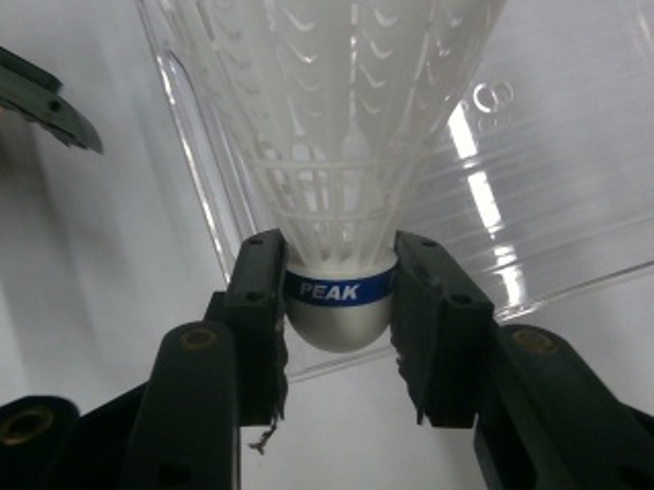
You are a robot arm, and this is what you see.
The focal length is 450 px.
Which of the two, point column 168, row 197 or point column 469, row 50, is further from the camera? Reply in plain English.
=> Point column 168, row 197, I'd say.
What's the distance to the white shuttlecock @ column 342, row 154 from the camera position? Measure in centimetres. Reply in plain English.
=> Around 7.2 centimeters.
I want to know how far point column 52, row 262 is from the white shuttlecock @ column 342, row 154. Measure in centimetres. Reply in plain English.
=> About 19.9 centimeters.
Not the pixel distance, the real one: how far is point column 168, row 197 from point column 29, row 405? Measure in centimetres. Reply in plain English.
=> Around 16.5 centimeters.
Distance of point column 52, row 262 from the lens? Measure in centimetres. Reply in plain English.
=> The depth is 21.2 centimeters.
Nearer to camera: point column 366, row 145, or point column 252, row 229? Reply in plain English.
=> It's point column 366, row 145.
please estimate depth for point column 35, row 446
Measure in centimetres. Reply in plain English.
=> It's roughly 5.1 centimeters from the lens.
